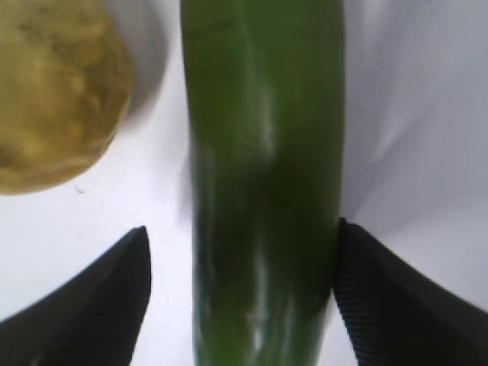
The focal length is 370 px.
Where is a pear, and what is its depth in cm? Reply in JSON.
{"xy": [53, 91], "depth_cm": 8.9}
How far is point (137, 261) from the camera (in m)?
0.105
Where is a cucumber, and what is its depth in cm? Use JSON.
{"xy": [263, 152], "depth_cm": 8.7}
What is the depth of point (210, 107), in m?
0.091
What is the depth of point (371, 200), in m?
0.124
